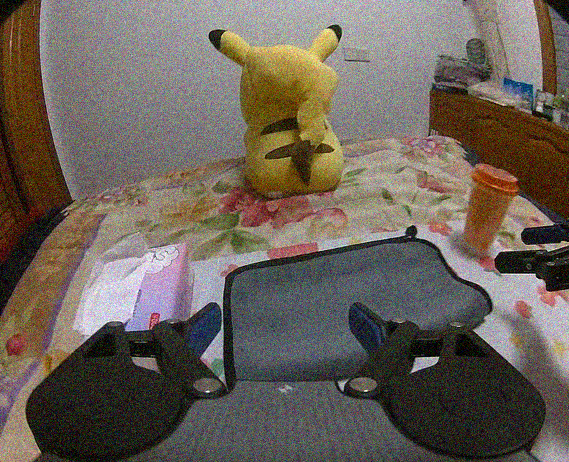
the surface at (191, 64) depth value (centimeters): 111.7
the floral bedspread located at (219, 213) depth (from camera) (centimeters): 55.4
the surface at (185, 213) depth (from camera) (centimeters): 56.5
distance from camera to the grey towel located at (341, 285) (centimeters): 30.5
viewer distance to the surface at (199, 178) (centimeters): 72.2
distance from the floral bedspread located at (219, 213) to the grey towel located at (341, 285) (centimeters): 34.4
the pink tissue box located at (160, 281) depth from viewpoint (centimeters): 25.5
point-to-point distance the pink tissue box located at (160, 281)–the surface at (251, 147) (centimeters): 41.2
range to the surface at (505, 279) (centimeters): 29.3
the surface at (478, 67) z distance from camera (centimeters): 104.6
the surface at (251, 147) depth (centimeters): 56.8
